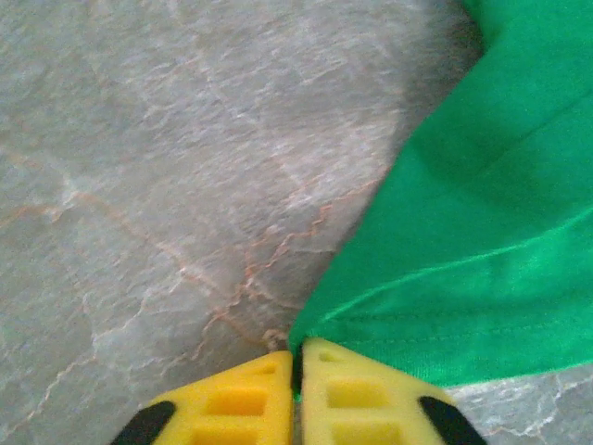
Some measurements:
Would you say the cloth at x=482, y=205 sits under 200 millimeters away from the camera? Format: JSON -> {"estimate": true}
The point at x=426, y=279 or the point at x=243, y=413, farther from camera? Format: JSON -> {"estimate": "point at x=426, y=279"}
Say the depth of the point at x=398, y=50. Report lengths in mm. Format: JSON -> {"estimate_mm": 103}
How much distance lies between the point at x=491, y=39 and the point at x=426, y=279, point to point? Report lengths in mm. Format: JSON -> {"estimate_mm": 69}
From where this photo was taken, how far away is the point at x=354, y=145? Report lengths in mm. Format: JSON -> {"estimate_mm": 101}
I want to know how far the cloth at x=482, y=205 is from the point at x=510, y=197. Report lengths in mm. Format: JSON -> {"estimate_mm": 7}
